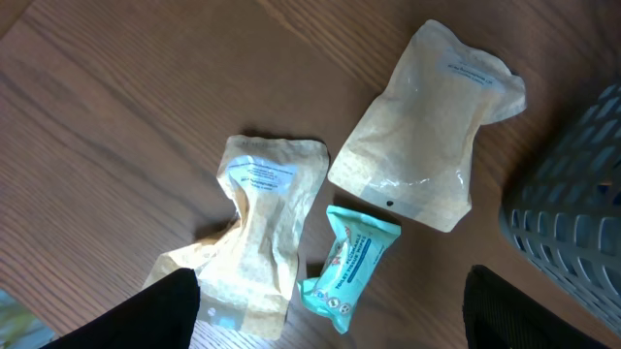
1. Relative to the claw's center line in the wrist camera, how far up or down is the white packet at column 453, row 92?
Approximately 0.6 centimetres up.
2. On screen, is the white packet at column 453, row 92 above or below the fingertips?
The white packet at column 453, row 92 appears above the fingertips in the image.
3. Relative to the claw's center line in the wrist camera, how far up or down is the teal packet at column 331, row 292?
Approximately 17.9 centimetres down.
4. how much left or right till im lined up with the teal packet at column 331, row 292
For the teal packet at column 331, row 292: 2.0 centimetres right.
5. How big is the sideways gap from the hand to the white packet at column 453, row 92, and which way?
It comes to 14.5 centimetres right.
